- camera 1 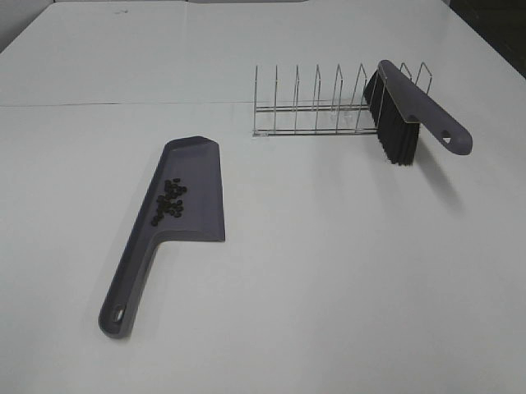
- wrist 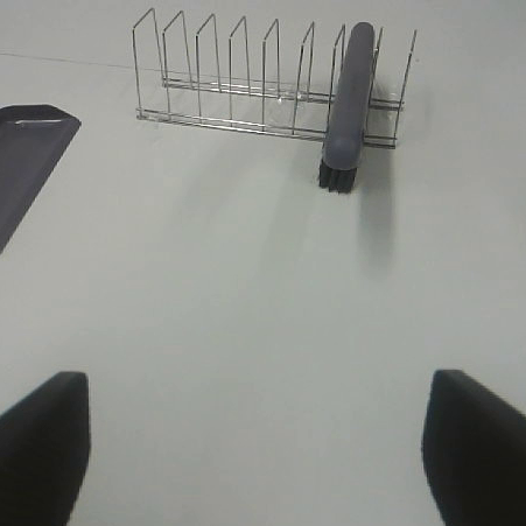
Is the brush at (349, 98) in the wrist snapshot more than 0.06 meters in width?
Nope

